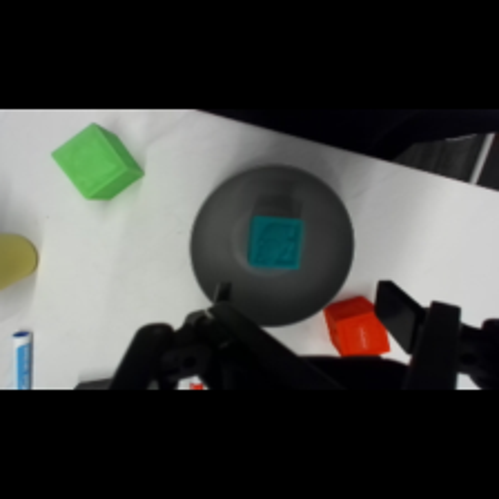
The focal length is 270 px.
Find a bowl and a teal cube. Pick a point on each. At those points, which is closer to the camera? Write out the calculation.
Bowl: pixel (223, 223), depth ≈ 33.2 cm
Teal cube: pixel (275, 243), depth ≈ 28.9 cm
Comparison: 28.9 < 33.2
Answer: teal cube
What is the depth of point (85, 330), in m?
0.356
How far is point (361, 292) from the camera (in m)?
0.363
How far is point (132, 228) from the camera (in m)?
0.338
